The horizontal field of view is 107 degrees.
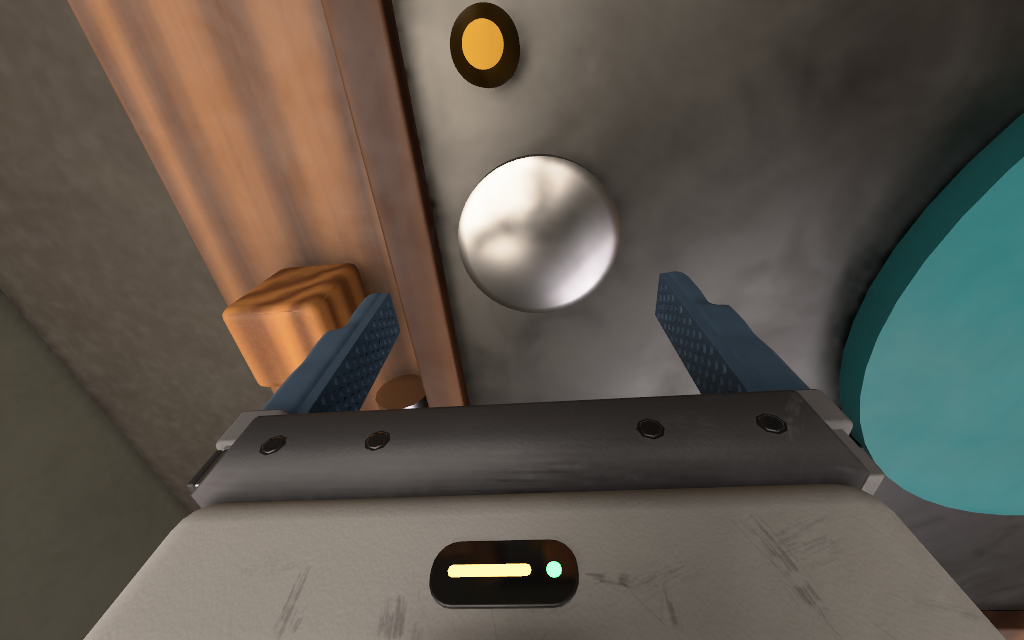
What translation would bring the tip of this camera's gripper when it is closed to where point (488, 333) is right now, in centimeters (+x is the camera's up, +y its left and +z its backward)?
(-1.6, 2.0, -8.1)

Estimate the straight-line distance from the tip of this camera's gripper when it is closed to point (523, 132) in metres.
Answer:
0.086

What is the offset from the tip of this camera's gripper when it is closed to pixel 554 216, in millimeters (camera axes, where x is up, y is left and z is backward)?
(46, -17, -31)

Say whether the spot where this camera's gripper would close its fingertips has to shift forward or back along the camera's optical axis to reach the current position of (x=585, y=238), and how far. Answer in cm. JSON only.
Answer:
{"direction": "forward", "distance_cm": 3.7}

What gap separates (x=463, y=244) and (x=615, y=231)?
0.080m

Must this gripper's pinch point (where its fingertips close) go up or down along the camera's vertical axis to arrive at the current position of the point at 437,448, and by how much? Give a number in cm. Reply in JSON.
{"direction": "down", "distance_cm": 3.0}

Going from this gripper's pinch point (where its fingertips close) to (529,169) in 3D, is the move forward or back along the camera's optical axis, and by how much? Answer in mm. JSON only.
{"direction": "forward", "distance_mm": 20}

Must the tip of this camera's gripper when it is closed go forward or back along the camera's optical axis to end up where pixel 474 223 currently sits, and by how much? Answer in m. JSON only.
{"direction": "forward", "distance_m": 0.035}

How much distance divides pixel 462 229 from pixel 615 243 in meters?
0.081

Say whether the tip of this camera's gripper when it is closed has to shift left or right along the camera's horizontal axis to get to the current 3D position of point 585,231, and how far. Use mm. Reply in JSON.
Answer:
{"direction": "right", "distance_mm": 33}

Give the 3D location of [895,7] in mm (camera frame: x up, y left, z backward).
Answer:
(128, -158, -158)

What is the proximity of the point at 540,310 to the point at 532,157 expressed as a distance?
0.273 feet

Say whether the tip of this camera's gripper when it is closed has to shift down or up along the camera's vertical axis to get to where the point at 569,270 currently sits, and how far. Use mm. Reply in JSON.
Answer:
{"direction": "up", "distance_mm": 20}

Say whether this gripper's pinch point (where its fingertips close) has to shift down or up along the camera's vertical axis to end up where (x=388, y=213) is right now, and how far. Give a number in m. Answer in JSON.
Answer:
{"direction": "up", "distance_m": 0.045}

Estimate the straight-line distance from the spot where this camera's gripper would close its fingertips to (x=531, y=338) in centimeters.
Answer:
8.4

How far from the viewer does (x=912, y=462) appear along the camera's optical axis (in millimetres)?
256

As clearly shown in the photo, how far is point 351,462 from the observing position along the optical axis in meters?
0.069

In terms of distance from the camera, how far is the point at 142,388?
1398 mm

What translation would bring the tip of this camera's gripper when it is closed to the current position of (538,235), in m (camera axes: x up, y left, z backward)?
(0.037, -0.009, -0.037)

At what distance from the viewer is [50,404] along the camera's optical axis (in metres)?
1.307
